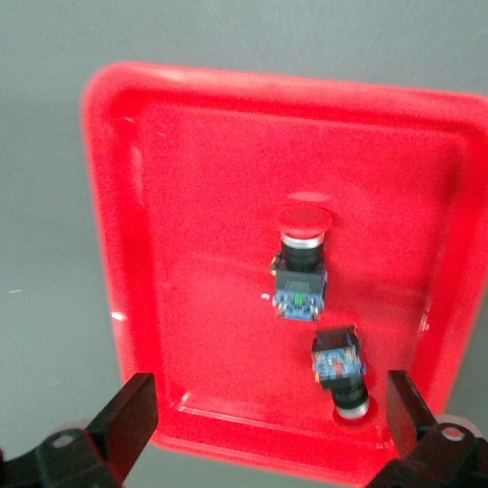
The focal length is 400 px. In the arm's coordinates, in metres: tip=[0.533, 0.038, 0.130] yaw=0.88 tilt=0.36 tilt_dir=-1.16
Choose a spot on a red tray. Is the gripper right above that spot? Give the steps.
Red tray: at (198, 153)
Spot straight below the gripper: (310, 274)
Gap right in the picture ≈ -0.082 m
Gap up in the picture ≈ 0.077 m
Picture right, in the arm's axes = (cos(yaw), sin(yaw)) = (cos(0.88), sin(0.88)) = (0.637, 0.771)
Picture up, in the arm's axes = (-sin(yaw), cos(yaw)) = (-0.771, 0.637)
Move = gap right × picture right + gap up × picture up = -0.082 × (0.637, 0.771) + 0.077 × (-0.771, 0.637) = (-0.112, -0.014) m
New position = tip + move = (0.533, 0.038) + (-0.112, -0.014) = (0.421, 0.024) m
Distance to move = √((-0.112)² + (-0.014)²) = 0.113 m
Lined up (within 0.02 m)? 0.113 ≥ 0.02, so no
